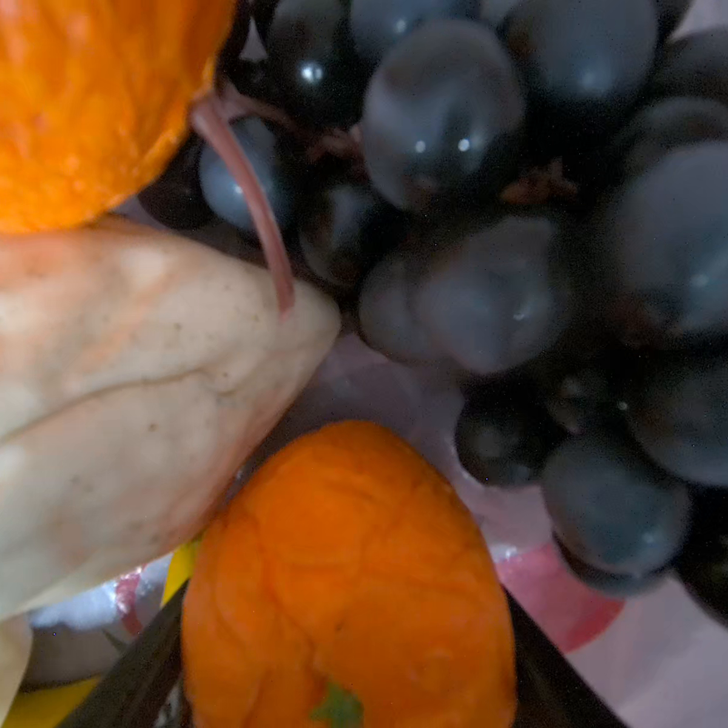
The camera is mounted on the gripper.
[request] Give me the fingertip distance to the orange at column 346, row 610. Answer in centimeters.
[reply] 3.4 centimetres
